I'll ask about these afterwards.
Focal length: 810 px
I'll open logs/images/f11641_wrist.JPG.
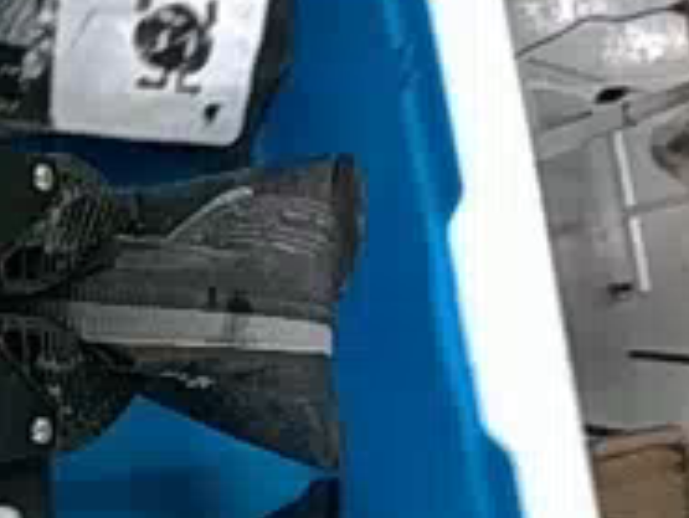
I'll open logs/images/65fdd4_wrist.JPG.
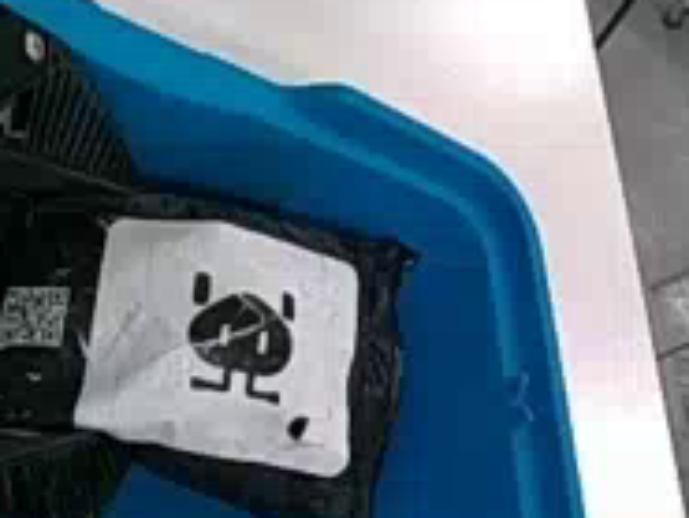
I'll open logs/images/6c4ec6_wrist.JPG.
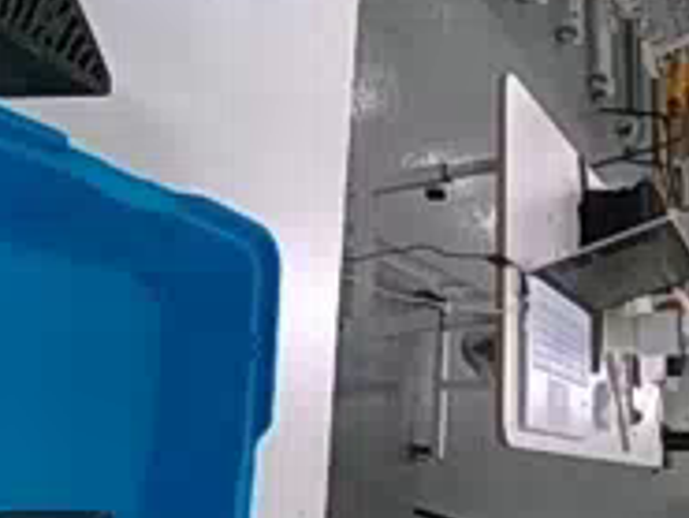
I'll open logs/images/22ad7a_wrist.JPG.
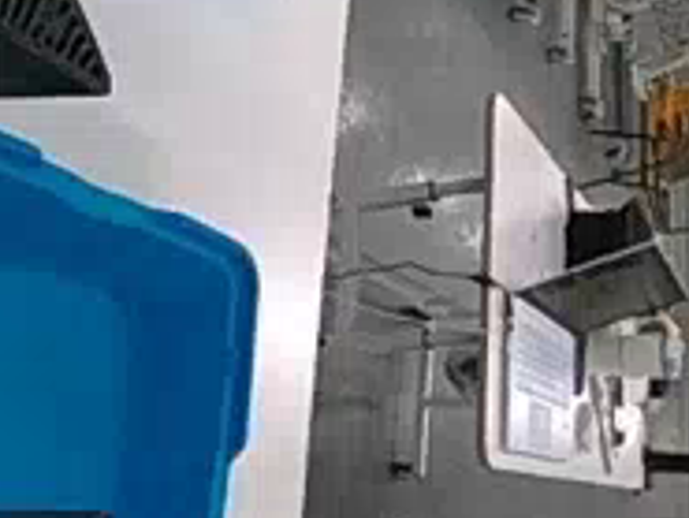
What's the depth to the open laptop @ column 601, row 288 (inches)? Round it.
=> Around 51 inches
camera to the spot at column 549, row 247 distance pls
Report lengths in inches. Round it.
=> Around 58 inches
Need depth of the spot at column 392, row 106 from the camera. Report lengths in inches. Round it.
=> Around 100 inches
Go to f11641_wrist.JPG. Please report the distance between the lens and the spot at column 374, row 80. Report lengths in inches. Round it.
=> Around 11 inches
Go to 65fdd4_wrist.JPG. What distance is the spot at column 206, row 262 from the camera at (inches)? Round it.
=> Around 7 inches
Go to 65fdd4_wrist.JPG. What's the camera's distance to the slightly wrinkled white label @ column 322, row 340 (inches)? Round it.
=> Around 8 inches
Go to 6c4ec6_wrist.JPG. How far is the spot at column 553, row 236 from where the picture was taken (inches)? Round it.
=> Around 56 inches
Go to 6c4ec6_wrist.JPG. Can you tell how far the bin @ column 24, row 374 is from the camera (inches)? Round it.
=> Around 17 inches
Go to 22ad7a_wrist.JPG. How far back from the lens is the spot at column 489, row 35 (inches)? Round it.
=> Around 131 inches
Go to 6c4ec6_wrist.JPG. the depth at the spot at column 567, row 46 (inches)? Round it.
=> Around 163 inches
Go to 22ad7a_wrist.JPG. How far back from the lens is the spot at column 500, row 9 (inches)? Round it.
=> Around 137 inches
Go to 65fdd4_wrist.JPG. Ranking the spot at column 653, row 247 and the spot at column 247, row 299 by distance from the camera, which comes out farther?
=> The spot at column 653, row 247
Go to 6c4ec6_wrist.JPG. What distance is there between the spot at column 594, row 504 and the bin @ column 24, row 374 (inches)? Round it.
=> Around 158 inches
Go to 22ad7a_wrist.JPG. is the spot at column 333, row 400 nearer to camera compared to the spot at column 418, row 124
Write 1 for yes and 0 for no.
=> 1
